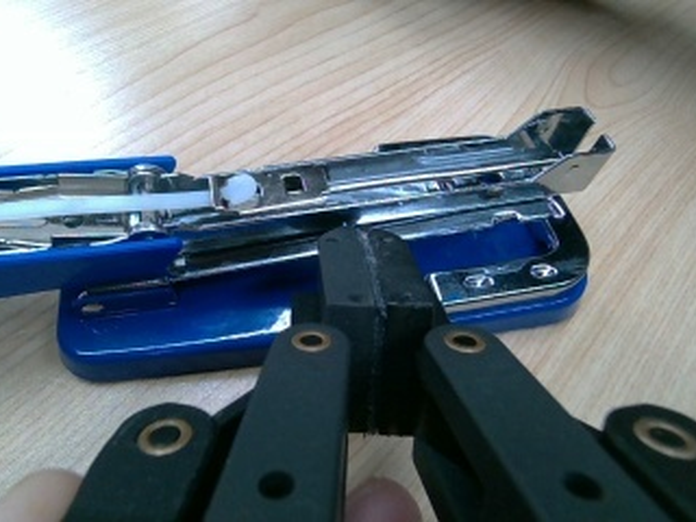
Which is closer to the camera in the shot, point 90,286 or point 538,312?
point 90,286

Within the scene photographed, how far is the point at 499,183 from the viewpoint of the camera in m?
0.12

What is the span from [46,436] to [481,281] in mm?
105

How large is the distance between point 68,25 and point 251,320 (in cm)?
15.8

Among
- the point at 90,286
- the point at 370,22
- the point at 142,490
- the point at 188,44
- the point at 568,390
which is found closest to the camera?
the point at 142,490

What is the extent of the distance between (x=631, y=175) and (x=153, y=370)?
0.17 metres

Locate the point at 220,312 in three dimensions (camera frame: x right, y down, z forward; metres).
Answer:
(-0.030, 0.012, 0.107)

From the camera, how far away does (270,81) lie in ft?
0.57

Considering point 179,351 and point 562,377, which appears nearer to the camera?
point 179,351

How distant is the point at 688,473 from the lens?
0.05 meters

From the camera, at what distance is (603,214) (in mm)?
157

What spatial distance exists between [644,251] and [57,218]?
16.1 cm

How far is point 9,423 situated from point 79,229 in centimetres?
4.7

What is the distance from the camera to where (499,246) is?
127mm

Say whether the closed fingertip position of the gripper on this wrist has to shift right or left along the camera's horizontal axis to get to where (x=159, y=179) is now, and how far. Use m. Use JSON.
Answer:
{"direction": "left", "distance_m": 0.041}

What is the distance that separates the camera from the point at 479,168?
0.11 meters

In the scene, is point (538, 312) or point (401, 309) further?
point (538, 312)

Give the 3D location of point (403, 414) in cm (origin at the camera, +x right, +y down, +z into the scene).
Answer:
(0.9, 2.6, 8.0)

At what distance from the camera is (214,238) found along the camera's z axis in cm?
9.9

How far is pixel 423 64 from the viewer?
192 mm

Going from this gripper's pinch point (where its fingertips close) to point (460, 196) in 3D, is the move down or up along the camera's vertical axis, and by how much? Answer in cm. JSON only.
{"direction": "up", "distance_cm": 2.3}

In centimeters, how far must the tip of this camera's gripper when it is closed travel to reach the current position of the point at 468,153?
4.4

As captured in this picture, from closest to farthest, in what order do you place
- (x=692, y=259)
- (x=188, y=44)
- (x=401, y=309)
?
1. (x=401, y=309)
2. (x=692, y=259)
3. (x=188, y=44)

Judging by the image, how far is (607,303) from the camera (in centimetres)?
13.8

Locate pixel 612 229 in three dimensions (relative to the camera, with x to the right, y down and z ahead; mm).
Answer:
(82, -10, 154)

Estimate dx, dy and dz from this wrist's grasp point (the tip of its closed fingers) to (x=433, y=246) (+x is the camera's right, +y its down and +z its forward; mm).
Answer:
(21, -11, 10)
